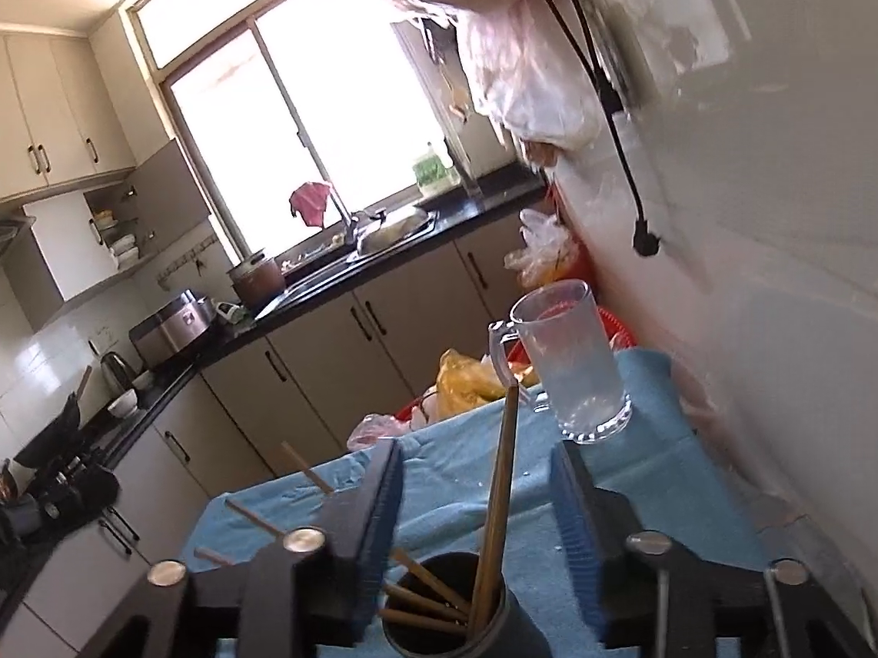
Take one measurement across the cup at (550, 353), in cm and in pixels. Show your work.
Actual size ≈ 16.5 cm
Endpoints: (529, 294), (584, 443)
Size in pixels = √((584 - 529)² + (443 - 294)²) = 159 px
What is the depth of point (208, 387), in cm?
161.6
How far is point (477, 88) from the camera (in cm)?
59.6
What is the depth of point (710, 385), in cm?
64.3
